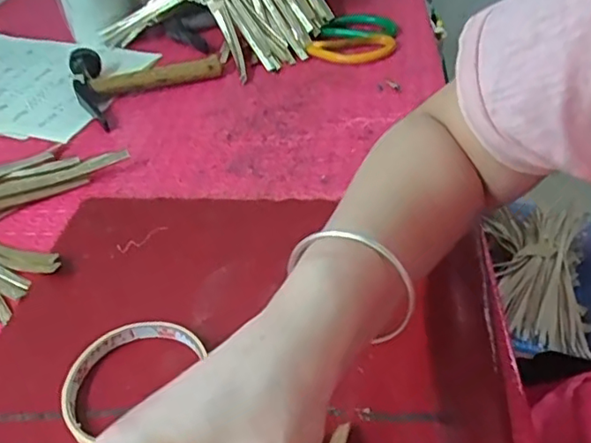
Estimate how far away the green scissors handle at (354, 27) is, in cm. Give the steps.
Opposite edges: (321, 27), (398, 27)
Physical size ~ 8.7 cm
Size in the image = 398 - 321 = 77 px
Focal length ~ 610 px
Distance = focal length * physical size / size in the image = 610 * 8.7 / 77 = 68.9 cm
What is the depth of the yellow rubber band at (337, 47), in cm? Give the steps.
Opposite edges: (308, 54), (397, 45)
Physical size ~ 9.6 cm
Size in the image = sqrt((397 - 308)**2 + (54 - 45)**2) = 89 px
Distance = focal length * physical size / size in the image = 610 * 9.6 / 89 = 65.8 cm
